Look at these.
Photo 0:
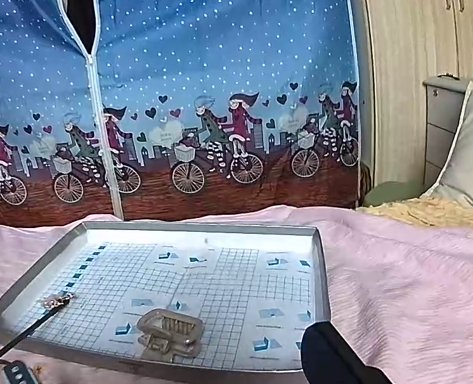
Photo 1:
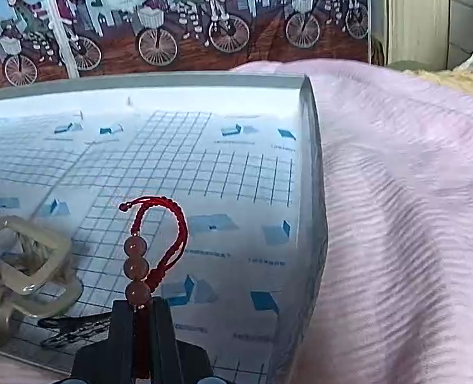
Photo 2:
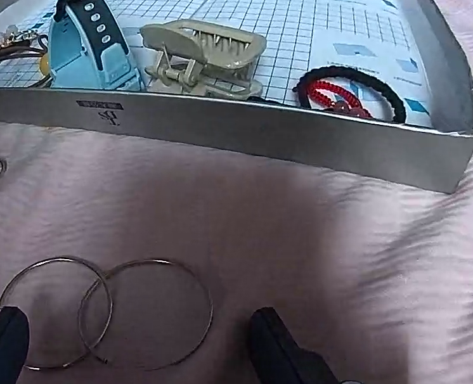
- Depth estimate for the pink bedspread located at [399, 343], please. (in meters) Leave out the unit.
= 0.112
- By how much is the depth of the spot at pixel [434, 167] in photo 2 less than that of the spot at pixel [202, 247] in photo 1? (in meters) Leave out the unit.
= 0.051
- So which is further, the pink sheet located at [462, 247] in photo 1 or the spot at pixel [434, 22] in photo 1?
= spot at pixel [434, 22] in photo 1
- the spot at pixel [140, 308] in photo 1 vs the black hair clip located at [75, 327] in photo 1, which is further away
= black hair clip located at [75, 327] in photo 1
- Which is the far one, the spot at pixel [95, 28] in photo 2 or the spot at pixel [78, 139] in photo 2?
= spot at pixel [78, 139] in photo 2
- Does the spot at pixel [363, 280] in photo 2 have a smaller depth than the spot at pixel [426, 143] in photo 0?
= Yes
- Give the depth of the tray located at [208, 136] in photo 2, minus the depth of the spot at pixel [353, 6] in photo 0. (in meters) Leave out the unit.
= -0.911
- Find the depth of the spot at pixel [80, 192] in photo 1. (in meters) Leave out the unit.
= 0.239
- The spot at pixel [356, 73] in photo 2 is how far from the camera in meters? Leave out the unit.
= 0.193
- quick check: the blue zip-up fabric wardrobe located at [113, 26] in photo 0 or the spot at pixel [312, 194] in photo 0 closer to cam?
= blue zip-up fabric wardrobe located at [113, 26] in photo 0
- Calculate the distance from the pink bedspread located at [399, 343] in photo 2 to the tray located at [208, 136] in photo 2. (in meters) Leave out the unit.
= 0.112
